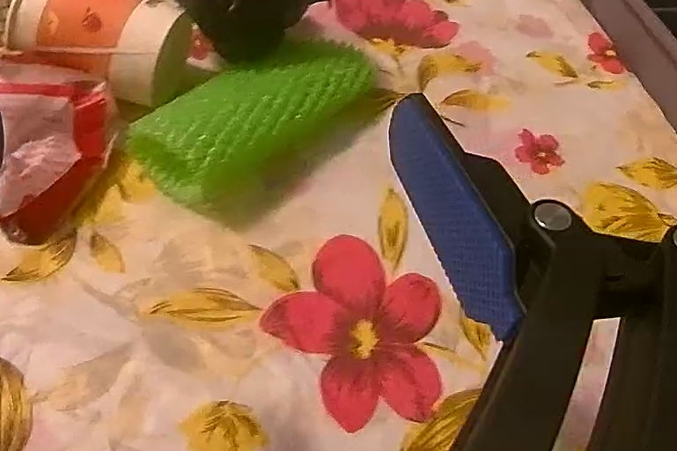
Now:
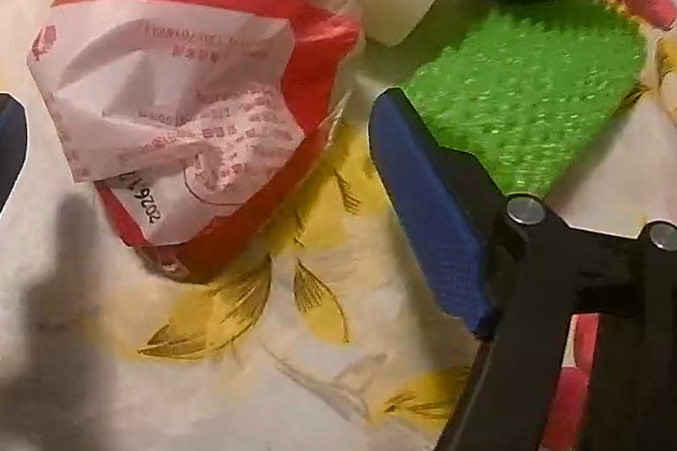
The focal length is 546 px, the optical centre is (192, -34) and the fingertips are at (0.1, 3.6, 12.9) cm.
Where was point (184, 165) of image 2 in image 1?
[4, 169]
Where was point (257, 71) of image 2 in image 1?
[55, 127]
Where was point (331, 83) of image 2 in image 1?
[103, 129]
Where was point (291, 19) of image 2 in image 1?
[70, 97]
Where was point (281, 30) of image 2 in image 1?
[65, 104]
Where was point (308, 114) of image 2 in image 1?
[91, 148]
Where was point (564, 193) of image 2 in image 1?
[295, 177]
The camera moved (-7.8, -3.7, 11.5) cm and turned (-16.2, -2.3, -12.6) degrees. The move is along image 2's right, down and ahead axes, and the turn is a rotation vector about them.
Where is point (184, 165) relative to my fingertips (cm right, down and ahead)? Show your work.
Match in image 1: (4, 169)
Lens distortion: too large to triangulate
Depth by eye ≈ 11.0 cm
Right of the camera ≈ -0.2 cm
Down from the camera ≈ 4.2 cm
From the fingertips = (right, down, depth) - fingertips = (-0.2, 4.2, 11.0) - (0.1, 3.6, 12.9) = (-0.3, 0.6, -1.9) cm
Between the fingers? yes
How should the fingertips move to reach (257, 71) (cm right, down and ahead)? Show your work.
Match in image 1: (55, 127)
Lens distortion: too large to triangulate
Depth by eye ≈ 13.5 cm
Right of the camera = (x - centre x) * depth / focal length = (257 - 192) * 13.5 / 546 = 1.6 cm
Down from the camera = (y - centre y) * depth / focal length = (71 - (-34)) * 13.5 / 546 = 2.6 cm
From the fingertips = (right, down, depth) - fingertips = (1.6, 2.6, 13.5) - (0.1, 3.6, 12.9) = (1.5, -1.0, 0.6) cm
Between the fingers? maybe
